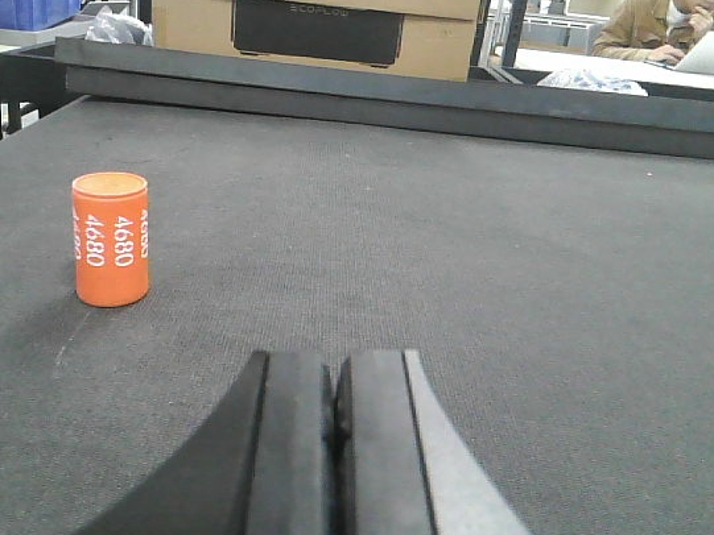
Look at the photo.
Q1. What width must the gripper clear to close on the orange cylindrical container at (110, 198)? Answer in cm. Answer in JSON.
A1. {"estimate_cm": 4.3}

Q2. How long is it, the orange cylindrical container at (110, 198)? Answer in cm. Answer in JSON.
A2. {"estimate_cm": 8.5}

Q3. Along the viewing direction, how far away is the orange cylindrical container at (110, 198)? Answer in cm. Answer in JSON.
A3. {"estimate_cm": 39.3}

